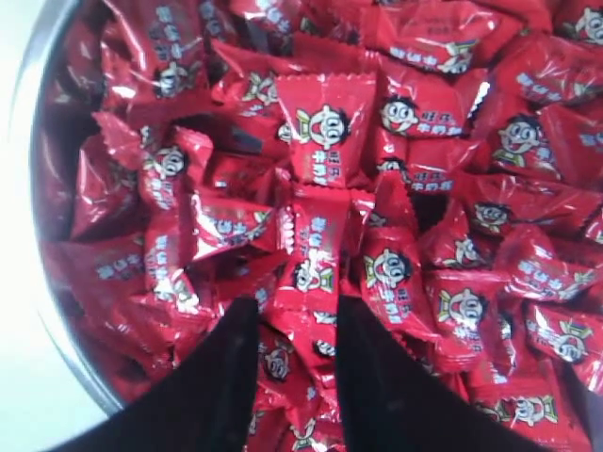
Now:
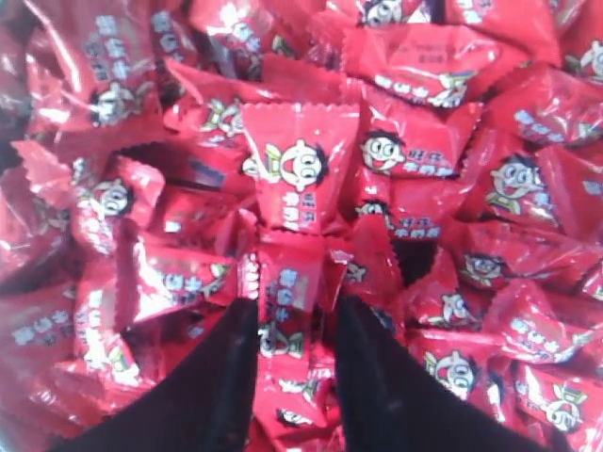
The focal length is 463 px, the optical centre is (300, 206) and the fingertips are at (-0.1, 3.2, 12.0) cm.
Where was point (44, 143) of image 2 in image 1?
[117, 114]
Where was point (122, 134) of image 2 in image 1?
[179, 105]
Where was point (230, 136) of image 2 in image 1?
[267, 105]
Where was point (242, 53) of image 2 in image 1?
[275, 33]
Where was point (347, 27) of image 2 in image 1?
[363, 6]
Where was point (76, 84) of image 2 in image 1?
[142, 63]
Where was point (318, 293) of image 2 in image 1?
[344, 236]
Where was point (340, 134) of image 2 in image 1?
[360, 99]
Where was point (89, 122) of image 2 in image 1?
[153, 95]
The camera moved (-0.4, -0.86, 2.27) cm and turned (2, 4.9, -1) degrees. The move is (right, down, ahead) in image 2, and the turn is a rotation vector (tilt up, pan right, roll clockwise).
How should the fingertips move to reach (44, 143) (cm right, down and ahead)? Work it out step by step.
Same point in image 1: (117, 114)
Lens distortion: small
Corrected for the turn = (117, 114) rotated by (-2, -4.9, 1) degrees = (72, 124)
Disparity in x = 72 − 44 = 28 px
Pixels from centre = 72 − 300 = -228 px
Depth = (focal length × move right − pixels from centre × move ahead) ÷ disparity = (463 × (-0.4) − (-228) × 2.27) ÷ 28 = (-185.2 − (-517.56)) ÷ 28 = 332.36 ÷ 28 = 11.9 cm
Right of the camera = (x − centre x) × depth ÷ focal length = (44 − 300) × 11.9 ÷ 463 = -6.6 cm
Down from the camera = (y − centre y) × depth ÷ focal length = (143 − 206) × 11.9 ÷ 463 = -1.6 cm
Offset = (right, down, depth) − fingertips = (-6.6, -1.6, 11.9) − (-0.1, 3.2, 12.0) = (-6.5, -4.8, -0.1) cm
Between the fingers? no
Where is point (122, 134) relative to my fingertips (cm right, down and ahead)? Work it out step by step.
Same point in image 1: (179, 105)
Lens distortion: small
Corrected for the turn = (179, 105) rotated by (-2, -4.9, 1) degrees = (138, 117)
Disparity in y = 117 − 134 = -17 px
Pixels from centre = 117 − 206 = -89 px
Depth = (focal length × move down − pixels from centre × move ahead) ÷ disparity = (463 × (-0.86) − (-89) × 2.27) ÷ (-17) = (-398.18 − (-202.03)) ÷ (-17) = -196.15 ÷ (-17) = 11.5 cm
Right of the camera = (x − centre x) × depth ÷ focal length = (122 − 300) × 11.5 ÷ 463 = -4.4 cm
Down from the camera = (y − centre y) × depth ÷ focal length = (134 − 206) × 11.5 ÷ 463 = -1.8 cm
Offset = (right, down, depth) − fingertips = (-4.4, -1.8, 11.5) − (-0.1, 3.2, 12.0) = (-4.3, -5.0, -0.5) cm
Between the fingers? no
